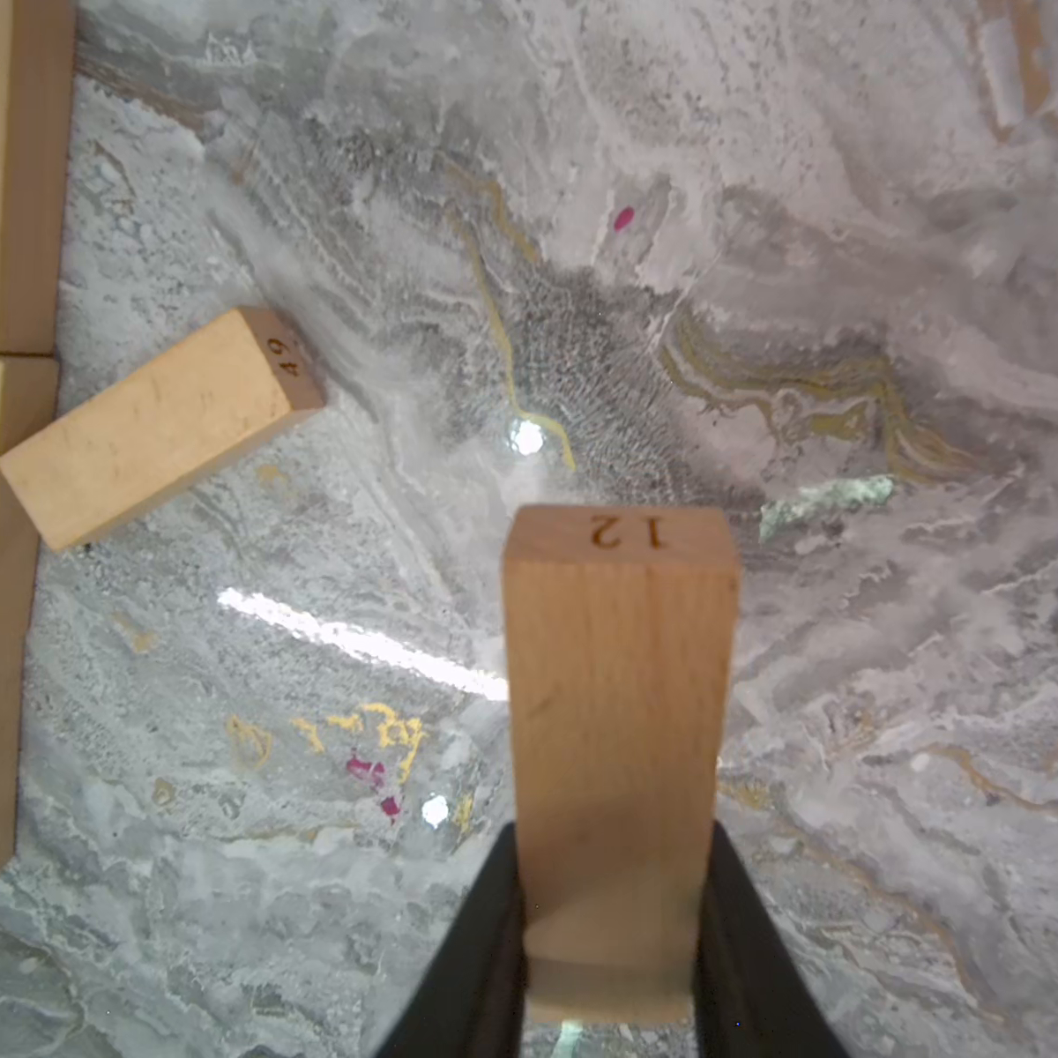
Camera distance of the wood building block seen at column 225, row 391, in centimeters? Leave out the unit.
13.6

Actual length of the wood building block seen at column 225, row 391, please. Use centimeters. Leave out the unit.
7.7

